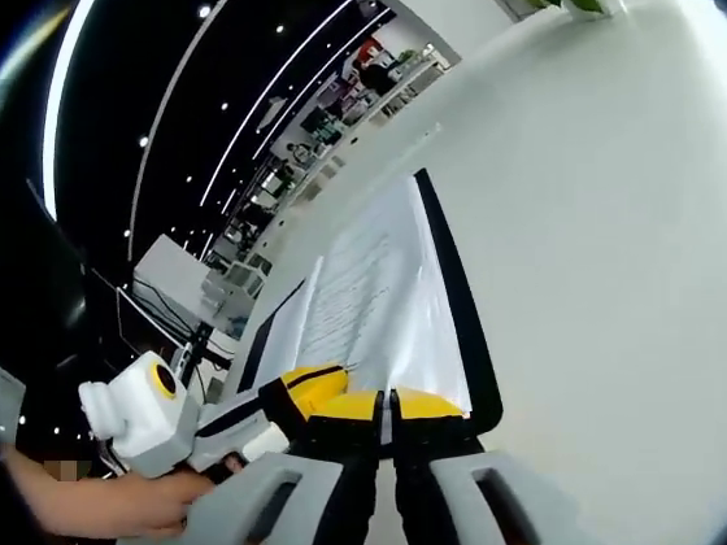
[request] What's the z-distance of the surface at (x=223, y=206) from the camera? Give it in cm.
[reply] 515.1 centimeters from the camera.
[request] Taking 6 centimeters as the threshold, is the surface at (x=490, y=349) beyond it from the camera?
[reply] Yep.
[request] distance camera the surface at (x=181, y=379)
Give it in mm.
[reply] Maybe 523 millimeters.
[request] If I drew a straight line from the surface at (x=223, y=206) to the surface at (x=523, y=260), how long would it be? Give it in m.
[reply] Straight line: 6.030 meters.
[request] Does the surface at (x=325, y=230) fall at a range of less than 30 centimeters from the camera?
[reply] Nope.
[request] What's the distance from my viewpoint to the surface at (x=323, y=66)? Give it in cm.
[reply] Around 486.9 centimeters.
